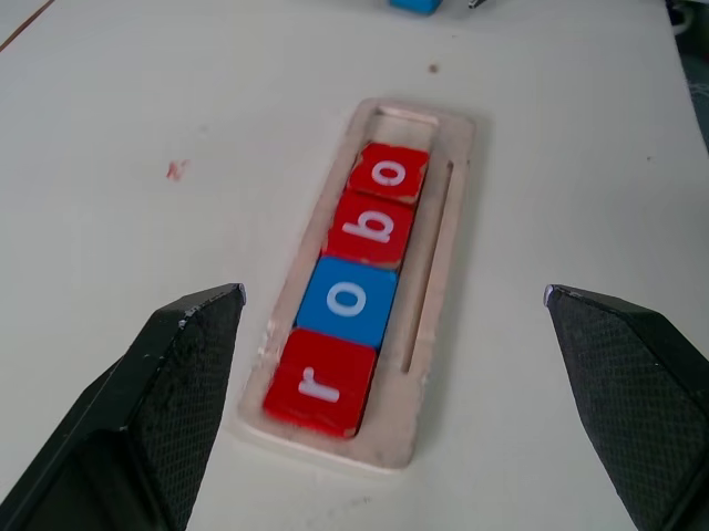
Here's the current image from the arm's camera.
### What distance is the pale wooden tray at pixel <434, 321> from the camera at?
About 16.2 cm.

### What is the depth value of the surface at <151, 352>?
About 6.7 cm.

### Estimate, in the real 3D scene, the distance from the surface at <390, 84> to the pale wooden tray at pixel <434, 321>.
About 13.7 cm.

